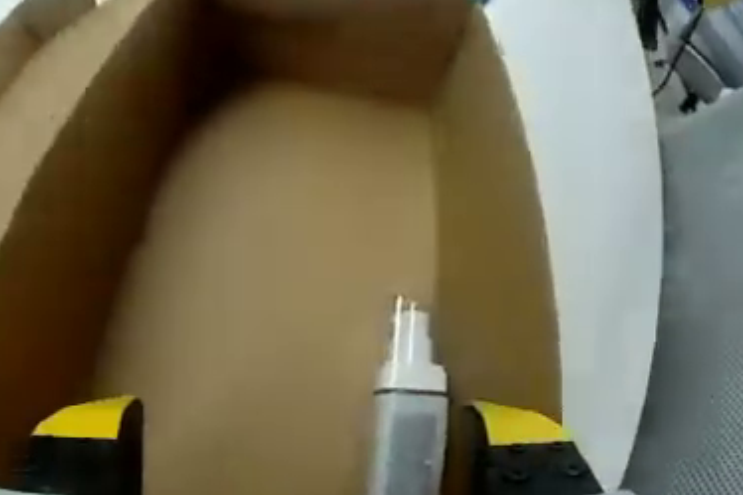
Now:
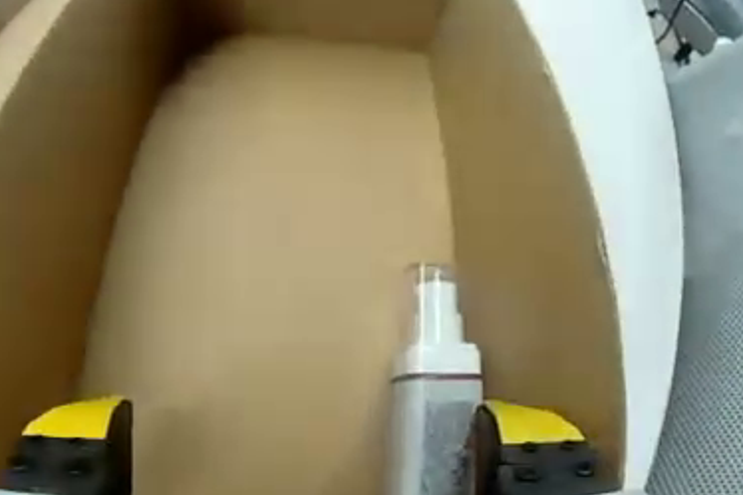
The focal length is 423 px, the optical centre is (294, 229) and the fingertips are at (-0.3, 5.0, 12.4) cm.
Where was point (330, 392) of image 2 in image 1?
[318, 403]
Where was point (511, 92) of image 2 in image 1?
[495, 153]
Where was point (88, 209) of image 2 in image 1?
[117, 227]
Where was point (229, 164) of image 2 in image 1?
[246, 196]
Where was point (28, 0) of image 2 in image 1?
[69, 23]
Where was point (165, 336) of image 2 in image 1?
[176, 345]
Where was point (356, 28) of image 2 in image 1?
[368, 82]
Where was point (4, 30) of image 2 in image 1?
[44, 48]
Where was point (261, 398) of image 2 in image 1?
[257, 404]
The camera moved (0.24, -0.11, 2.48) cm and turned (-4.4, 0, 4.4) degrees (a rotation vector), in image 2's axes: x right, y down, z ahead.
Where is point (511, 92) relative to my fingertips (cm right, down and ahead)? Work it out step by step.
In image 1: (495, 153)
Lens distortion: too large to triangulate
Depth ≈ 13.0 cm
Right of the camera ≈ 7.7 cm
Down from the camera ≈ -4.9 cm
From the fingertips = (right, down, depth) - fingertips = (7.7, -4.9, 13.0) - (-0.3, 5.0, 12.4) = (8.0, -9.9, 0.6) cm
Between the fingers? no
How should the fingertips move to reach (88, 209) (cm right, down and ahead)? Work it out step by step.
In image 1: (117, 227)
Lens distortion: too large to triangulate
Depth ≈ 14.8 cm
Right of the camera ≈ -7.9 cm
Down from the camera ≈ -0.8 cm
From the fingertips = (right, down, depth) - fingertips = (-7.9, -0.8, 14.8) - (-0.3, 5.0, 12.4) = (-7.6, -5.8, 2.4) cm
Between the fingers? no
